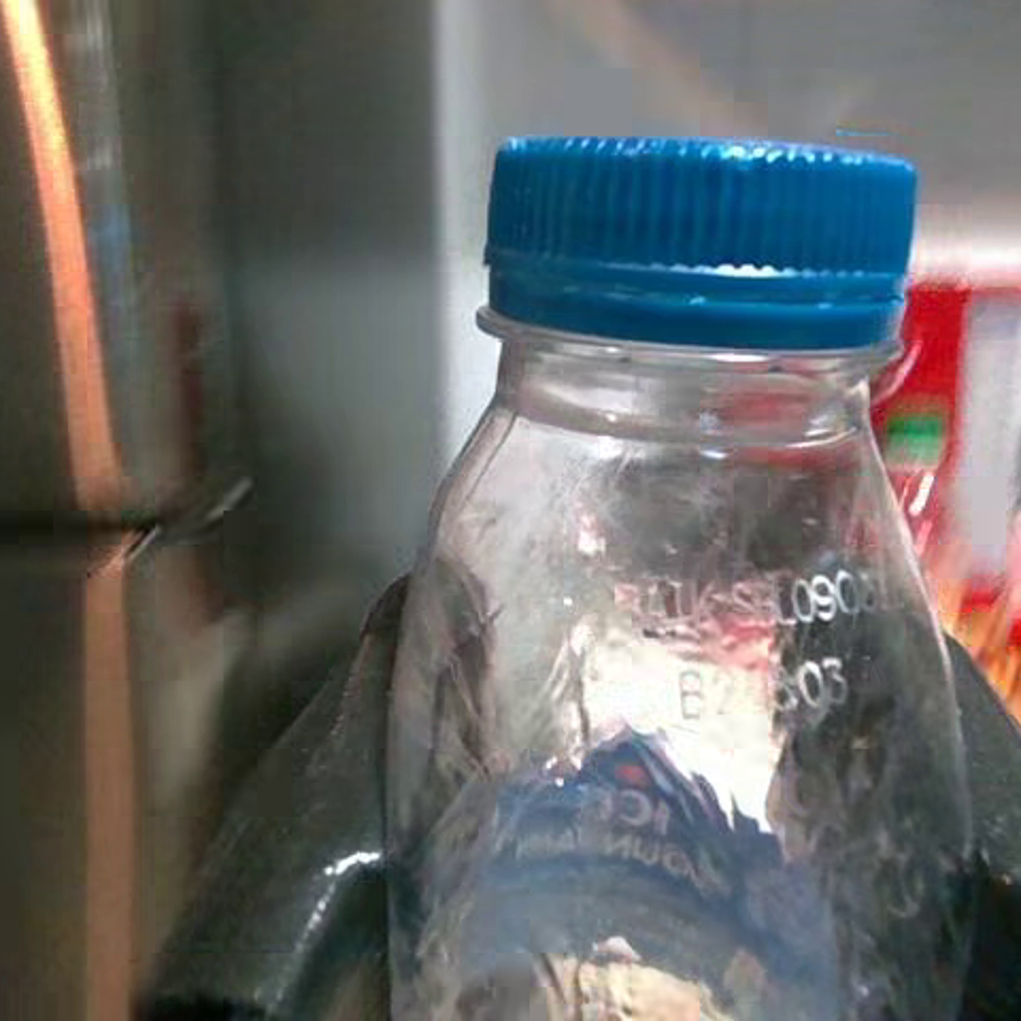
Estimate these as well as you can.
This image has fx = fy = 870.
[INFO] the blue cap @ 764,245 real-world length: 1.2 in
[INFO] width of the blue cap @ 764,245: 0.5 in
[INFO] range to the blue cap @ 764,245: 2.3 in
